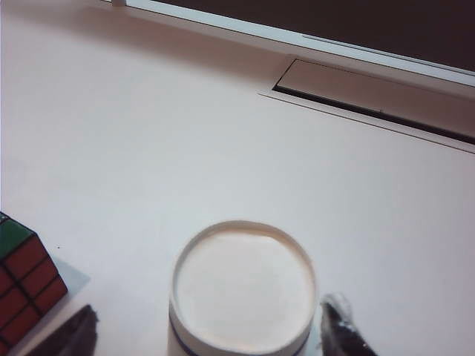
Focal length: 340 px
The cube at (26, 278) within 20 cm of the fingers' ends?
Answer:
Yes
